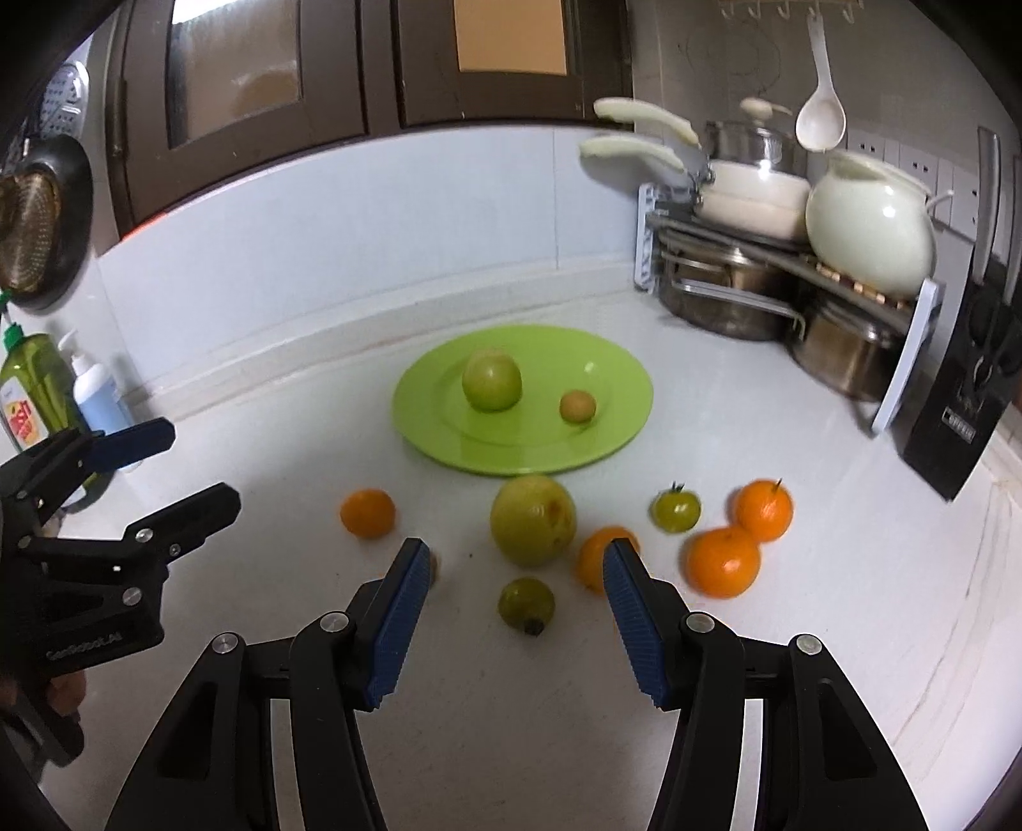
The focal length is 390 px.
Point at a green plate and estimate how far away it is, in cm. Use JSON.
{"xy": [421, 410], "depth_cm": 31.5}
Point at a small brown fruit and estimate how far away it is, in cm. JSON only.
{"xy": [577, 405], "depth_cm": 29.1}
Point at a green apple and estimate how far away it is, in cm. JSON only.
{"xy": [492, 380], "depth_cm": 30.4}
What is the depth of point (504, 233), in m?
0.44
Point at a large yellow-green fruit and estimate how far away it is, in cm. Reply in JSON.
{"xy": [533, 520], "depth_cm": 19.3}
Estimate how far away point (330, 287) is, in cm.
39.5
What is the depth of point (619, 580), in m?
0.10
